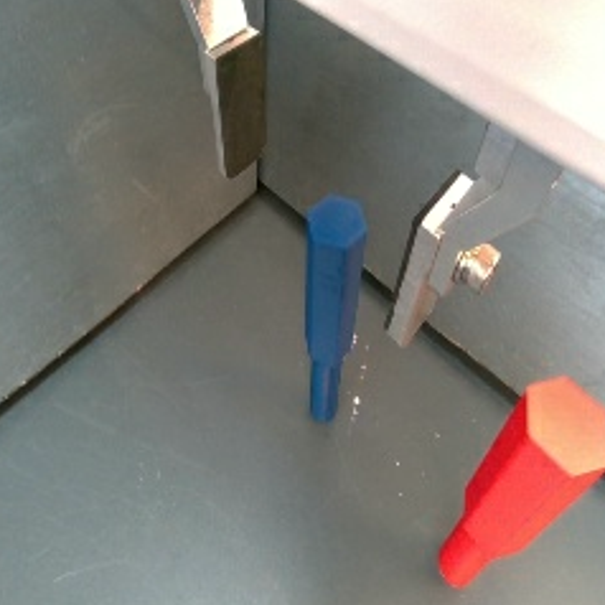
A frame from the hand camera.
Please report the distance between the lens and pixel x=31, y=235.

8.6 in.

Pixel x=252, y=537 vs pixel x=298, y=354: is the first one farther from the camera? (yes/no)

No.

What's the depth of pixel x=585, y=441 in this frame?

4.1 in.

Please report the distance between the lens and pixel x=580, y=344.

8.0 in.

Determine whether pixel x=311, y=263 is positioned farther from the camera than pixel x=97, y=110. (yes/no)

No.

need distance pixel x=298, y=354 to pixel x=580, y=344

5.8 in.

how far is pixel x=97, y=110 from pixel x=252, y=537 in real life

8.2 in.

